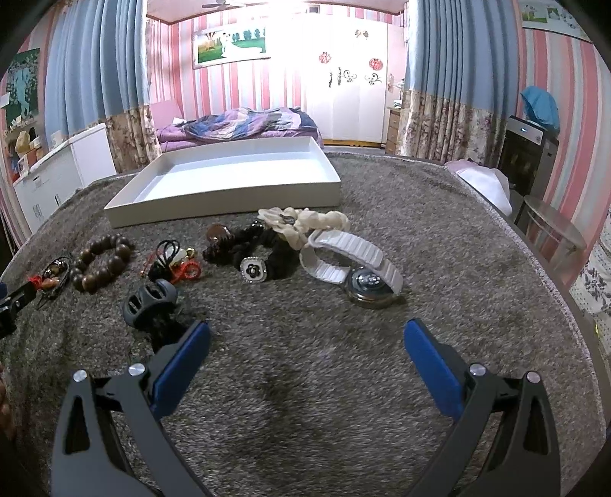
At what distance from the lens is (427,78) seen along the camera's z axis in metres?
1.08

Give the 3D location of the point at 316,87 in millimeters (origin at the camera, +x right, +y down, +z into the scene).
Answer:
(152, -2391, 2839)

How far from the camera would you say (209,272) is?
19.9cm

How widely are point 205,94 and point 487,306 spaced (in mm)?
4455

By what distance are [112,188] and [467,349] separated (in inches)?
25.09

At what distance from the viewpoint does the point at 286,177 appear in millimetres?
360

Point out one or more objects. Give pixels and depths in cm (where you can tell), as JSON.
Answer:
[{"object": "white-strap watch", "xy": [355, 264]}, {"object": "cream scrunchie", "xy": [302, 222], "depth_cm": 18.1}, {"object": "brown bead bracelet", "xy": [101, 262]}, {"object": "flower charm", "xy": [254, 270], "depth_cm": 18.9}, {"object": "white tray", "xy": [229, 203], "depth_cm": 26.3}]

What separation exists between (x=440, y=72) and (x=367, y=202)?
1.58 metres

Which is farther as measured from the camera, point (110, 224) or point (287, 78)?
point (287, 78)

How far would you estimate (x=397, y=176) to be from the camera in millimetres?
386

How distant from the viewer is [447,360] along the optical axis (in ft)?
0.23

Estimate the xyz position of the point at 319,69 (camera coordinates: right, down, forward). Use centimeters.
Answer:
(18.9, -262.4, 265.8)

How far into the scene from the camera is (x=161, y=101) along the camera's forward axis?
2.69 metres

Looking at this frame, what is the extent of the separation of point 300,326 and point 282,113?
9.816ft

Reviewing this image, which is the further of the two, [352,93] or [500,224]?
[352,93]

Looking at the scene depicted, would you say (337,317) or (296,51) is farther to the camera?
(296,51)

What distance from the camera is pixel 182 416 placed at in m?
0.10

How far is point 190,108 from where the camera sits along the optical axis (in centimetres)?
323.7
